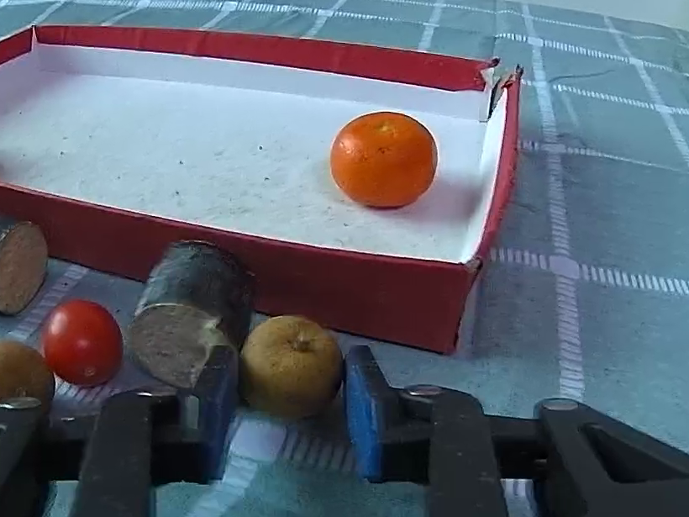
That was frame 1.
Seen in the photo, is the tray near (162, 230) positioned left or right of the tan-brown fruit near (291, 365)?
left
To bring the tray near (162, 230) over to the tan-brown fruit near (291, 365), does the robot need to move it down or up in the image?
down
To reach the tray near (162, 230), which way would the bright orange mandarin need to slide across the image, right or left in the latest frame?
left
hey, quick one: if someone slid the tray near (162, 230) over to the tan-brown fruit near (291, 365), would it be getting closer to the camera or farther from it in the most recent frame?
closer
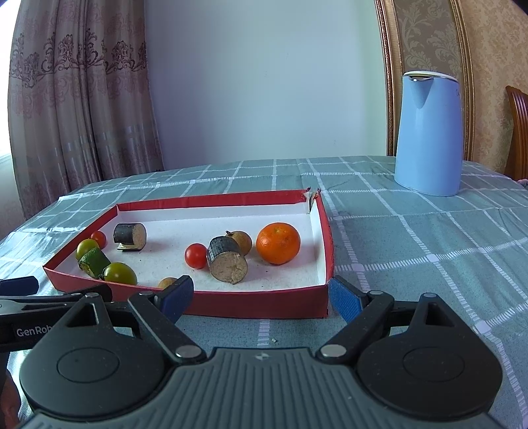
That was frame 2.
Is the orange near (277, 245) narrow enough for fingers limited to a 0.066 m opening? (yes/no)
yes
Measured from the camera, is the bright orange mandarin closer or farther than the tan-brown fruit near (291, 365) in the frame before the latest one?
farther
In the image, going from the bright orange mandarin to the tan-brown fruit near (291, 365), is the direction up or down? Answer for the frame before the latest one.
down
